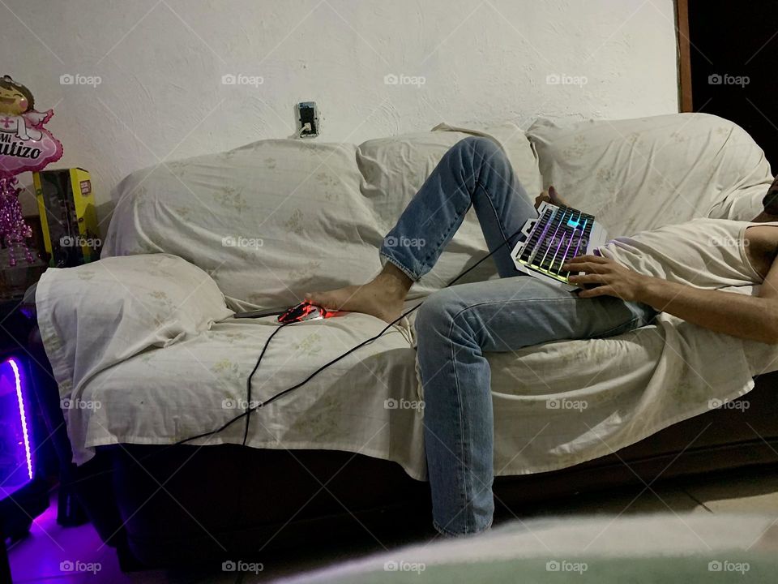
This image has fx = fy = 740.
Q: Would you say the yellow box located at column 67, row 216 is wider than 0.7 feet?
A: no
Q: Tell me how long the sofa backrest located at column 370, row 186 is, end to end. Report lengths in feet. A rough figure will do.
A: 6 feet
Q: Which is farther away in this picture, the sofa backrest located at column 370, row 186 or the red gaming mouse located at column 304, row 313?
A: the sofa backrest
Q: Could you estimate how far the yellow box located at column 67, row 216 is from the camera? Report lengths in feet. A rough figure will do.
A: 6 feet
